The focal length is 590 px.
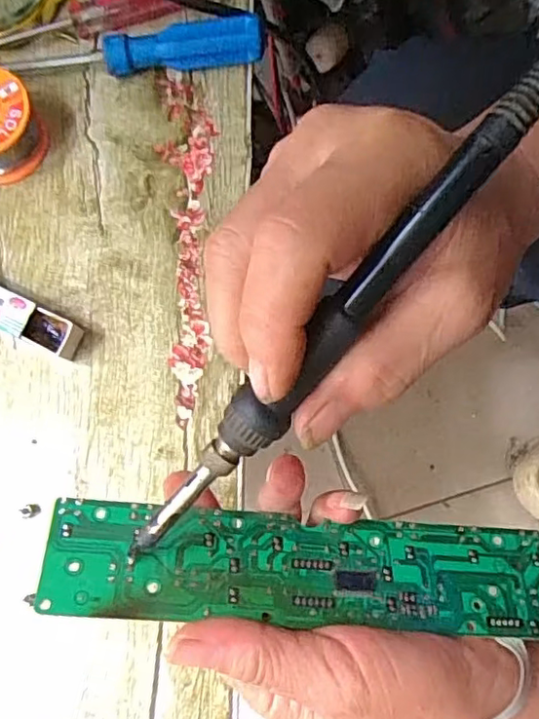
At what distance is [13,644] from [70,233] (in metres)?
0.226

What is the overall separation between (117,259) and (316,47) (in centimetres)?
44.9

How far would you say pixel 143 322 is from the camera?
330 millimetres

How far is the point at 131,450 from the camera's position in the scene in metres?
0.311

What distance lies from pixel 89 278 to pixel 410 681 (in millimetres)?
259

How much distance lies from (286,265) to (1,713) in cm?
27.3

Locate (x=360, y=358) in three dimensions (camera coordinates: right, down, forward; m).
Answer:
(0.028, 0.000, 0.188)

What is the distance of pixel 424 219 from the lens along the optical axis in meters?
0.174

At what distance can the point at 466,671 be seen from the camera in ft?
0.699

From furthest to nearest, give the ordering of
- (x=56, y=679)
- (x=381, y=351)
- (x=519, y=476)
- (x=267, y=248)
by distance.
(x=519, y=476) → (x=56, y=679) → (x=381, y=351) → (x=267, y=248)

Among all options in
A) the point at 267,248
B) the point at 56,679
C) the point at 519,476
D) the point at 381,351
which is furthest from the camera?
the point at 519,476

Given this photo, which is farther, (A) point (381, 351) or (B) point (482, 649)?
(B) point (482, 649)

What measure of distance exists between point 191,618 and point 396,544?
0.299ft

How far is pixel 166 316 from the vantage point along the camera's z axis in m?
0.330

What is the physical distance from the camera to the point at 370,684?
0.199m

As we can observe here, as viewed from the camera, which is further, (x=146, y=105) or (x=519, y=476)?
(x=519, y=476)

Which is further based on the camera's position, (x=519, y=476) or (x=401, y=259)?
(x=519, y=476)

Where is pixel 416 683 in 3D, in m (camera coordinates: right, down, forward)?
(0.053, 0.116, 0.204)

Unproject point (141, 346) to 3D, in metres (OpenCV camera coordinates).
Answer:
(-0.070, -0.007, 0.327)

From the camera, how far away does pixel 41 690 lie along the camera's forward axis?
0.923ft

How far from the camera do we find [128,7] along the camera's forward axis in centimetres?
36.7

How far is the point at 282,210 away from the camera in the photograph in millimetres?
164

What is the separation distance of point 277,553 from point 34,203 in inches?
9.80
